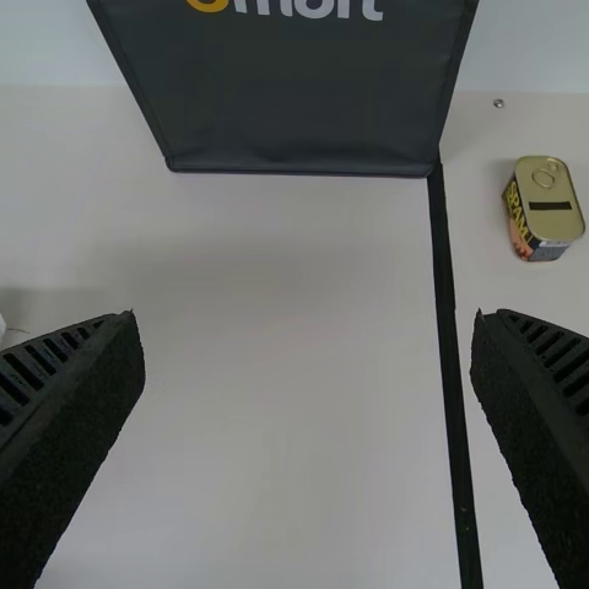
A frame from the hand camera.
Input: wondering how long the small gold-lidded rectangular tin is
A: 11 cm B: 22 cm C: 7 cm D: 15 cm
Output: A
